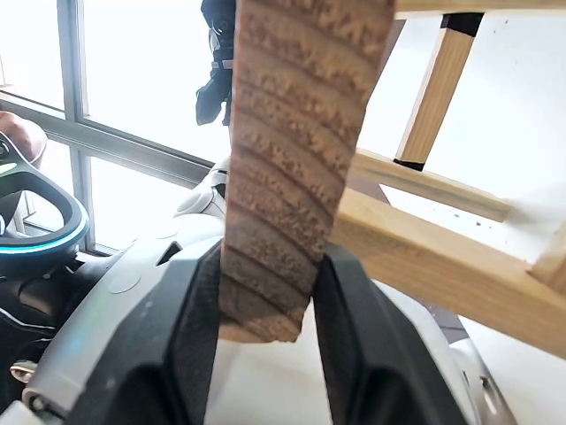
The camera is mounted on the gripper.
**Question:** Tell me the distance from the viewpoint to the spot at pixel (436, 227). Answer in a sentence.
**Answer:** The spot at pixel (436, 227) appears at a camera distance of 13.7 centimetres.

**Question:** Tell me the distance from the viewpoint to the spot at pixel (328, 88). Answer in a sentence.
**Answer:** From the lens, the spot at pixel (328, 88) is about 6.5 centimetres away.

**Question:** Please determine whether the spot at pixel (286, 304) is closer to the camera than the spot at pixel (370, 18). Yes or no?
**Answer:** No.

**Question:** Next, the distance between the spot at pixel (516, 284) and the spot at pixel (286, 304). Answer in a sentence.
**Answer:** From the spot at pixel (516, 284) to the spot at pixel (286, 304) it is 10.5 centimetres.

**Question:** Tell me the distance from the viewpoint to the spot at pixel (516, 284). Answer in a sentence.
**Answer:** The distance between the lens and the spot at pixel (516, 284) is 11.6 centimetres.

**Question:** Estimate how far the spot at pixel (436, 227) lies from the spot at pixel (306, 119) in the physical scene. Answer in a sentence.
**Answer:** The estimated distance from the spot at pixel (436, 227) to the spot at pixel (306, 119) is 10.5 centimetres.

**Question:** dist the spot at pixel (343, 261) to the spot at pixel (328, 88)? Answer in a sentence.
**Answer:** From the spot at pixel (343, 261) to the spot at pixel (328, 88) it is 4.5 centimetres.

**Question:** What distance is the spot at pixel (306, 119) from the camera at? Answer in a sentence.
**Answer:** In camera coordinates, the spot at pixel (306, 119) has a depth of 6.8 centimetres.

